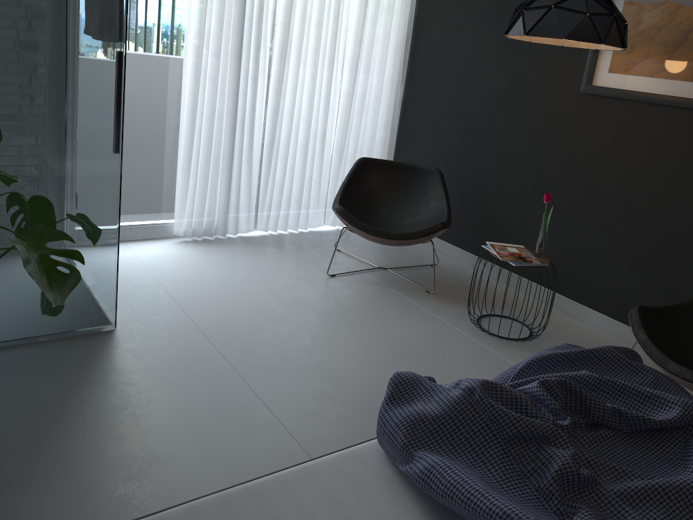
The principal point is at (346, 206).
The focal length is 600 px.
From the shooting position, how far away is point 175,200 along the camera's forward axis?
158 inches

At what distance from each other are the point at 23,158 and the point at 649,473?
93.5 inches

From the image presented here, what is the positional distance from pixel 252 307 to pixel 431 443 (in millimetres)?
1985

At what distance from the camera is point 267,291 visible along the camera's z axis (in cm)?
346

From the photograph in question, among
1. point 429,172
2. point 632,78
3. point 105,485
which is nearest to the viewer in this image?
point 105,485

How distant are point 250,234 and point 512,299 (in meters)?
1.92

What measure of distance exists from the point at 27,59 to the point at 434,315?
239 centimetres

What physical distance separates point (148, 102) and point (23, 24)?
1.59m

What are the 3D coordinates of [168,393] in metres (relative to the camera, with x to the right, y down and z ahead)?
(-0.71, 0.74, 2.37)

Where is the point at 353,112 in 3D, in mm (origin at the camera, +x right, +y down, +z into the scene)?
(55, -730, 4618)

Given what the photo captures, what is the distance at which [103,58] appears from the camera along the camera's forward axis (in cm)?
246

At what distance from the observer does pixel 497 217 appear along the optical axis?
4123mm

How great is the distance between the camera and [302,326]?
3089mm

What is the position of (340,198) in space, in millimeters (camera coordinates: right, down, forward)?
(-38, -52, 3970)

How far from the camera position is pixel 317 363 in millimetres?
2742

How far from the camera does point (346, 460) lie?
1449mm

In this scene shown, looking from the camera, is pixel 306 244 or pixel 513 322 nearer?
pixel 513 322

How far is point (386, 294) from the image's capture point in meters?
3.65

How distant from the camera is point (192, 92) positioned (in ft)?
12.7

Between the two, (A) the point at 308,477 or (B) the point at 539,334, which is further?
(B) the point at 539,334

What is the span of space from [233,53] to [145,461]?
273 centimetres

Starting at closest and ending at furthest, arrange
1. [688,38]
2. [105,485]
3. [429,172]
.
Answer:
[105,485], [688,38], [429,172]
